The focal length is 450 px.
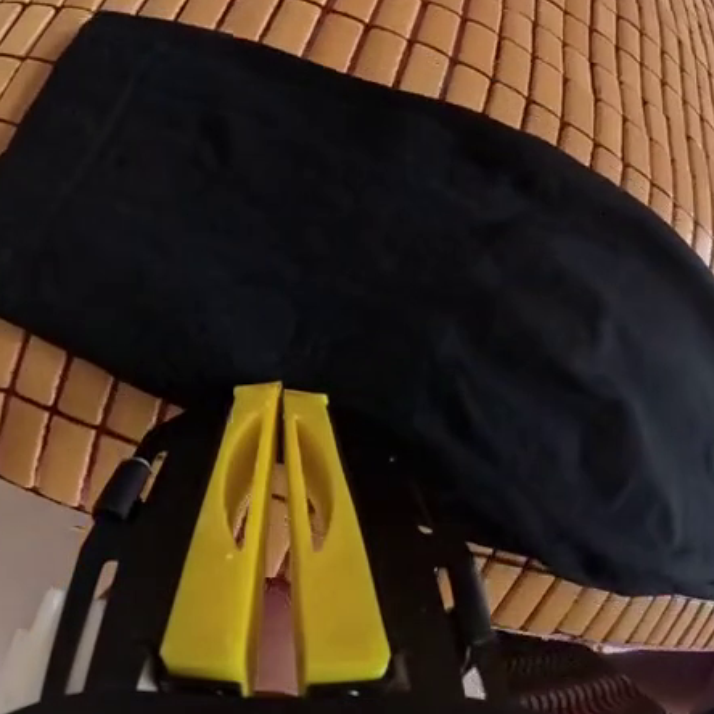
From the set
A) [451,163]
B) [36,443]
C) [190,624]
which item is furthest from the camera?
[451,163]

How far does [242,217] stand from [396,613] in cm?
17.1

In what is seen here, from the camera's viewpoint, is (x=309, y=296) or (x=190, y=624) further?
(x=309, y=296)

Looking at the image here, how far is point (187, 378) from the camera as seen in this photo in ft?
0.574

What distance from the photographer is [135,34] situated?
0.183 m

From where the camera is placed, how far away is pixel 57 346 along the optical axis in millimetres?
171

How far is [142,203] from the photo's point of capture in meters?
0.175

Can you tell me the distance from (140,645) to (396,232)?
0.616ft

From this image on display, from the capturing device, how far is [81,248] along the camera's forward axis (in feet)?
0.543

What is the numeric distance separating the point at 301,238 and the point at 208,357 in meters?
0.067

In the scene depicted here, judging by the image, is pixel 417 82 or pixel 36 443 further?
pixel 417 82

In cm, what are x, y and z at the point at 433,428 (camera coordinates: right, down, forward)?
(3.4, 3.1, 19.6)

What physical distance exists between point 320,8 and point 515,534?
295 mm

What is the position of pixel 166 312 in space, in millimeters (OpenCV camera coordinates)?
(-76, -19, 171)

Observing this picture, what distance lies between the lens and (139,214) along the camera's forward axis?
174 mm

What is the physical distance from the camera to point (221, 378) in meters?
0.178

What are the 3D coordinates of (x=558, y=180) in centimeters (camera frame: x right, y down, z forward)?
(10.7, -9.2, 21.9)

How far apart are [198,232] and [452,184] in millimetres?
122

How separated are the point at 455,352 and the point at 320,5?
208 millimetres

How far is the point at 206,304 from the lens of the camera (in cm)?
17.7

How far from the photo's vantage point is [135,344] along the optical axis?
0.170m

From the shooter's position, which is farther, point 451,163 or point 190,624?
point 451,163

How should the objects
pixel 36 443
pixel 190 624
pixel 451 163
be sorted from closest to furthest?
pixel 190 624, pixel 36 443, pixel 451 163
